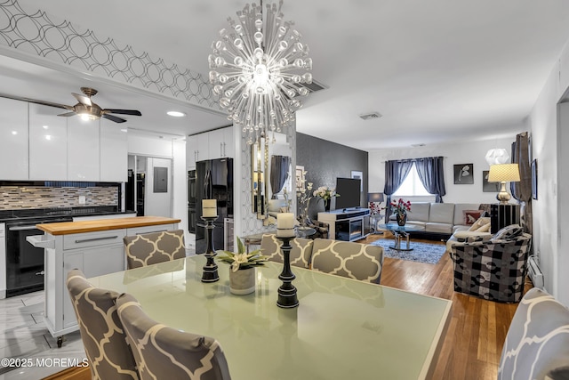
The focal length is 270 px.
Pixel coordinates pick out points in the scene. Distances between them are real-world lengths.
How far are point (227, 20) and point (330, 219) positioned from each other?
4506 mm

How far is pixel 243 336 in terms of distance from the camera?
3.10ft

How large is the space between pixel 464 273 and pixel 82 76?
4.30 m

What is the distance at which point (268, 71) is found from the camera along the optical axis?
1777 millimetres

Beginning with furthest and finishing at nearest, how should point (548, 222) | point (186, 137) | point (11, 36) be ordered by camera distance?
point (186, 137), point (548, 222), point (11, 36)

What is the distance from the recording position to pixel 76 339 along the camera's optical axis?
2.23 m

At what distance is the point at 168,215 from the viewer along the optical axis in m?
5.82

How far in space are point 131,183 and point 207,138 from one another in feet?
6.69

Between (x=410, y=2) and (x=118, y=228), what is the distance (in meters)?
2.98

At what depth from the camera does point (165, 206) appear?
5.72 m

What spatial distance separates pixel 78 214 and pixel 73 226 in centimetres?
177

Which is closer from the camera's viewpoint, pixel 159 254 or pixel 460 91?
pixel 159 254

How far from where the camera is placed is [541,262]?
3555 millimetres

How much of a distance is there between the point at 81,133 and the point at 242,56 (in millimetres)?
3119

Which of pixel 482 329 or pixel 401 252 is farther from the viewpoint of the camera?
pixel 401 252

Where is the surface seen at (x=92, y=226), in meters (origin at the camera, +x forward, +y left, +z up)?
(2.38, 1.69, -0.32)

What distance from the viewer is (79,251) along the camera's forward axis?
2283 mm

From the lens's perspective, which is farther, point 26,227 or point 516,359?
point 26,227

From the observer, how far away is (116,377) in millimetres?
919

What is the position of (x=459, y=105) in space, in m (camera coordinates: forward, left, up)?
(4.02, -2.60, 1.26)

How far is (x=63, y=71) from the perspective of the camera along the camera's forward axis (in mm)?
2016

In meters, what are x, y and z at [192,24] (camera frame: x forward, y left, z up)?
(2.04, 0.70, 1.25)

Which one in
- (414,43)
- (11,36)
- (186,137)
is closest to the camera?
(11,36)
